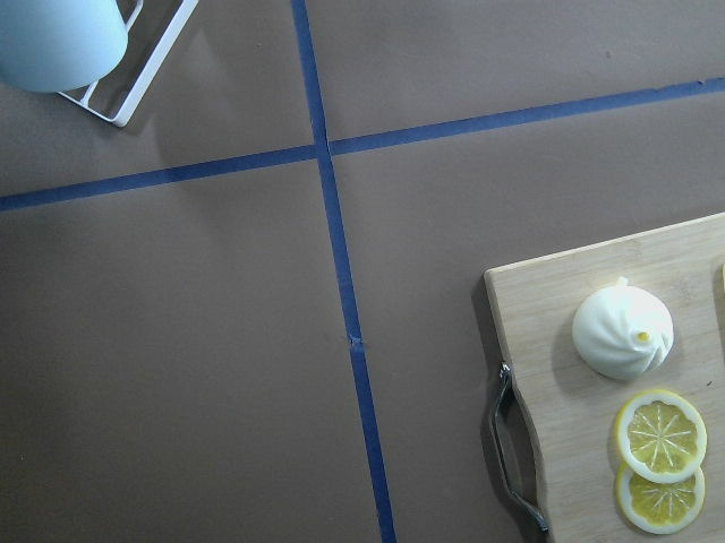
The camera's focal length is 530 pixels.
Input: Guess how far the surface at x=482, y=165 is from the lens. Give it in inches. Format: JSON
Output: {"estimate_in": 14.2}
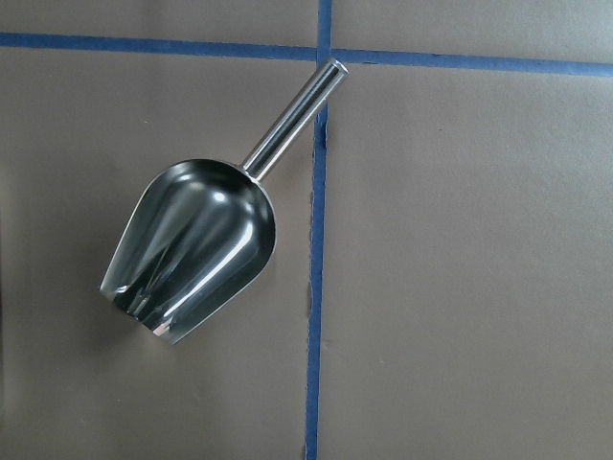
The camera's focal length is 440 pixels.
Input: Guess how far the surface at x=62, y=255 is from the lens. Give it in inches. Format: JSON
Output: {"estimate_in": 13.4}
